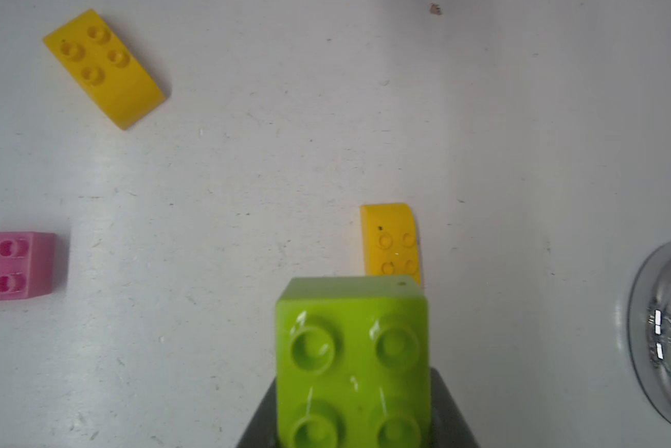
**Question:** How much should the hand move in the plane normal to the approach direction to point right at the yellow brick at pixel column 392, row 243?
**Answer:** right 3.8 cm, down 4.3 cm

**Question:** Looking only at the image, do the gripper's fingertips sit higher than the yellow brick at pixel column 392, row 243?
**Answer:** no

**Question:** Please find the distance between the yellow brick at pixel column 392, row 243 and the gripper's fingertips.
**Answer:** approximately 13.6 cm

